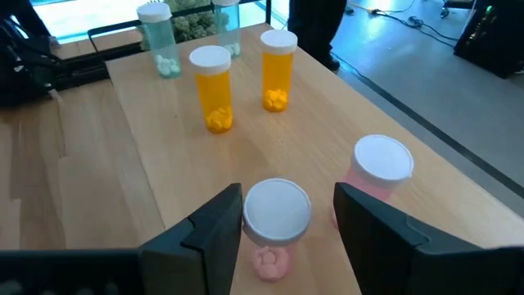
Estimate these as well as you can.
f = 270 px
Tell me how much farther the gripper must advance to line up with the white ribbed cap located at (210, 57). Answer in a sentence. In the pointing direction, the distance still to close between the jaws and the white ribbed cap located at (210, 57) is 8.3 cm.
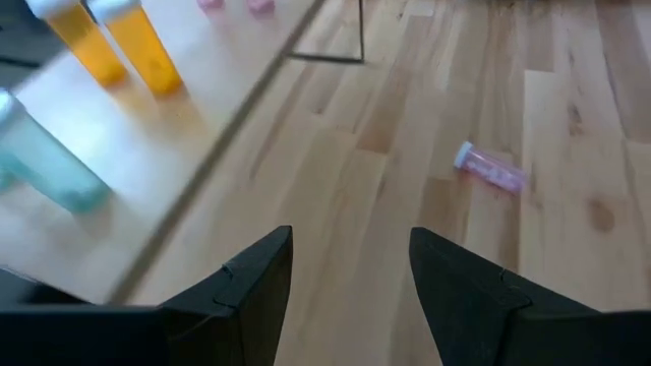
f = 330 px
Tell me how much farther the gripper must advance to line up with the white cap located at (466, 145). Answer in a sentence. In the pointing direction, the distance still to close between the jaws and the white cap located at (466, 145) is 22.0 cm.
